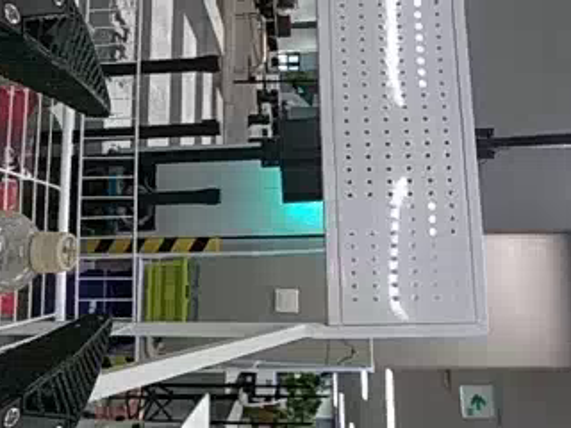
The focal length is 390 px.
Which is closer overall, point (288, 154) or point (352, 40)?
point (352, 40)

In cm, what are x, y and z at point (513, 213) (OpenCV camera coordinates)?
(141.9, -0.6, 249.0)

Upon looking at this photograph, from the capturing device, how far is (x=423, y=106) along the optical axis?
50.1 centimetres

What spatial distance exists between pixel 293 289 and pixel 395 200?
5.280 feet

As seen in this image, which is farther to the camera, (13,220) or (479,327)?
(479,327)

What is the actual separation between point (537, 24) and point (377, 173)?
8.762 ft

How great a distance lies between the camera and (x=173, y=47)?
371.4cm

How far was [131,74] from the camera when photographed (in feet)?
5.719

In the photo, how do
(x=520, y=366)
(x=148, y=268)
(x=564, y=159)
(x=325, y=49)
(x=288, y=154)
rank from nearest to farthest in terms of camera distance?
(x=325, y=49)
(x=288, y=154)
(x=148, y=268)
(x=520, y=366)
(x=564, y=159)

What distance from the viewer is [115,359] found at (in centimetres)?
174.5

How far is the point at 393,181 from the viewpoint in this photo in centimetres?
48.6

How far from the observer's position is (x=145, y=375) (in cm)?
27.9

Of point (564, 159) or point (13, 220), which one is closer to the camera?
point (13, 220)

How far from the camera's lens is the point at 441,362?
197.9cm

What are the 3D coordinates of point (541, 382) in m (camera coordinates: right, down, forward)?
(1.446, 0.956, 2.263)

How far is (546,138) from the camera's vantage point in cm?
138.0

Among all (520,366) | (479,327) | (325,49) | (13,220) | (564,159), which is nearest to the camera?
(13,220)

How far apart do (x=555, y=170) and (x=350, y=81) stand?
7.199 ft

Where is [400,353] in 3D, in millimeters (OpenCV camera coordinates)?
(580, 711, 1997)

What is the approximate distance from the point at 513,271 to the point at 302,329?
1945 millimetres

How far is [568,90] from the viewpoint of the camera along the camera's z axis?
2214 mm

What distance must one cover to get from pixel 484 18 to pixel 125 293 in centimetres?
309.0

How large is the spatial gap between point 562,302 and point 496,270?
1.122 ft
